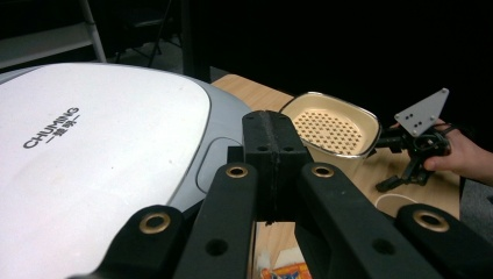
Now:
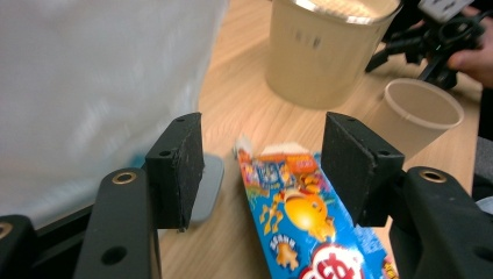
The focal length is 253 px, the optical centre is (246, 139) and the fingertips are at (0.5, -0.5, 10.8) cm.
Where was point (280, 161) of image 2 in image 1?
[294, 271]
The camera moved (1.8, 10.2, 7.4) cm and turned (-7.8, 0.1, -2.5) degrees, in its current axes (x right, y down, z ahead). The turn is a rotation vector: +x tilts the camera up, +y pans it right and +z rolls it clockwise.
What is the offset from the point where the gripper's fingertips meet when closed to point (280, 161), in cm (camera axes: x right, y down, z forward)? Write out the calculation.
Match in image 1: (294, 271)
Lens distortion: small
Without the rotation = (294, 271) rotated by (7.8, -0.1, 2.5) degrees = (286, 232)
Shift in y = 232 - 161 = 71 px
Pixels from centre = 232 - 139 = 93 px
Depth = (focal length * move down - pixels from centre * move ahead) / shift = (253 * 10.2 - 93 * 7.4) / 71 = (2580.6 - 688.2) / 71 = 1892.4 / 71 = 26.7 cm
Right of the camera = (x - centre x) * depth / focal length = (280 - 246) * 26.7 / 253 = 3.6 cm
Down from the camera = (y - centre y) * depth / focal length = (161 - 139) * 26.7 / 253 = 2.3 cm
Offset = (right, down, depth) - fingertips = (3.6, 2.3, 26.7) - (0.5, -0.5, 10.8) = (3.1, 2.8, 15.9) cm
Is that point where the fingertips would close? no
